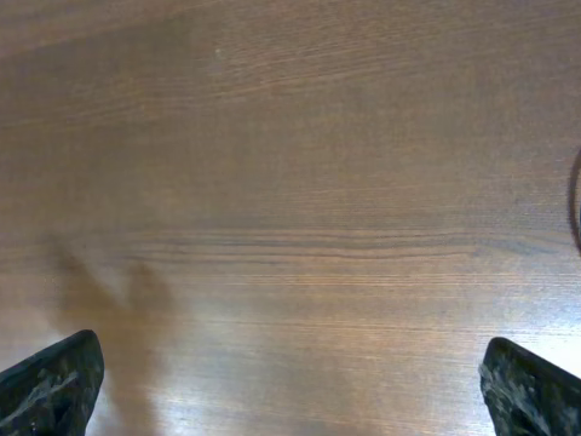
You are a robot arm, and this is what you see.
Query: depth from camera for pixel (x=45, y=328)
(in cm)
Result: 52.7 cm
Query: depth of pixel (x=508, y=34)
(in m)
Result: 0.334 m
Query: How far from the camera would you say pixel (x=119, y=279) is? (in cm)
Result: 48.3 cm
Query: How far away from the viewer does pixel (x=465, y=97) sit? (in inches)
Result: 13.7 in
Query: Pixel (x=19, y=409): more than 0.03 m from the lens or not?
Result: yes
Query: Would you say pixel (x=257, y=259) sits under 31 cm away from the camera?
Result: no
